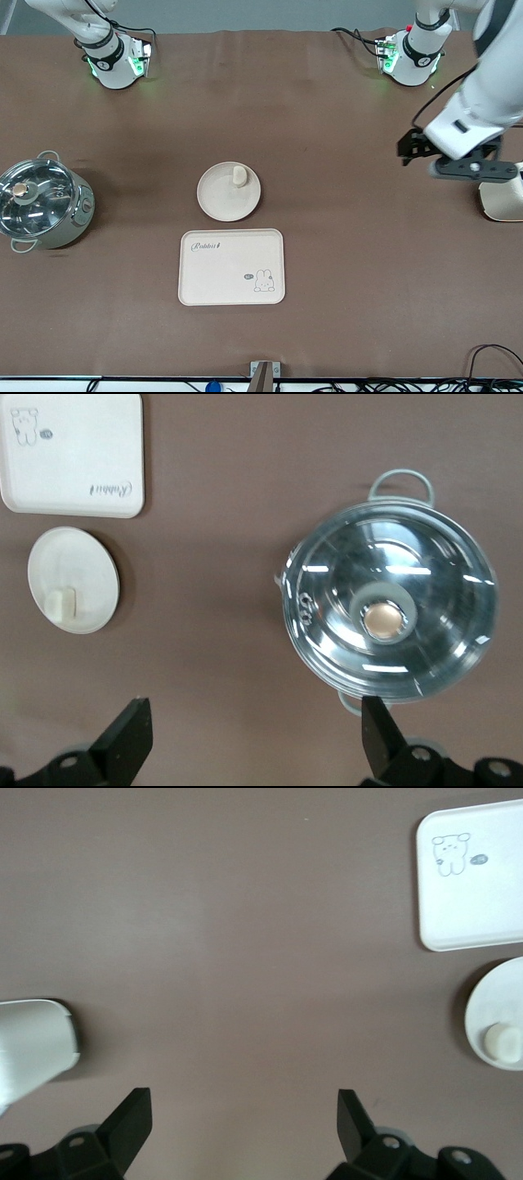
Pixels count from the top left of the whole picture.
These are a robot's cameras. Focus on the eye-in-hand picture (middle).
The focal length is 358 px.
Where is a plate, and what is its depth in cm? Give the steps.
Position in the image: (83, 567)
Endpoints: (49, 530), (98, 629)
Size in the image = sqrt((98 - 49)^2 + (629 - 530)^2) = 110 px
Actual size ≈ 20.6 cm
Depth = focal length * actual size / size in the image = 358 * 20.6 / 110 = 67.0 cm
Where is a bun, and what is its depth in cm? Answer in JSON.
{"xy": [62, 606], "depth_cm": 67.2}
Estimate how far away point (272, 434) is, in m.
0.541
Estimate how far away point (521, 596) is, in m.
0.494
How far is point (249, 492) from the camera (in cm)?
56.5
